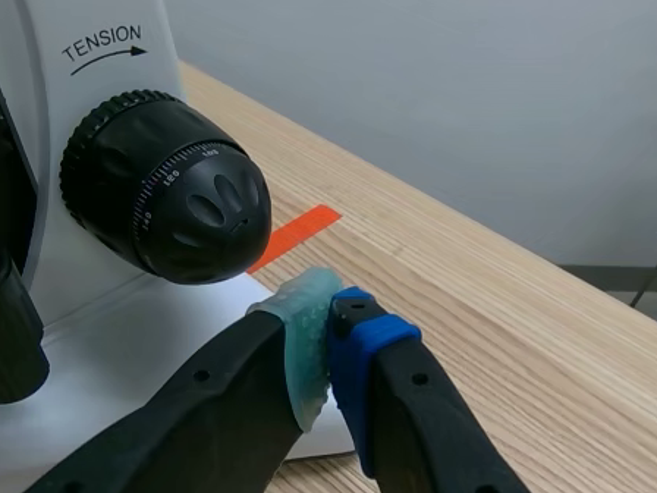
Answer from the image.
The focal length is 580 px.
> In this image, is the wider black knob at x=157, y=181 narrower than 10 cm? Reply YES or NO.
YES.
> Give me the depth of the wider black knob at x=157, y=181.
173 mm.
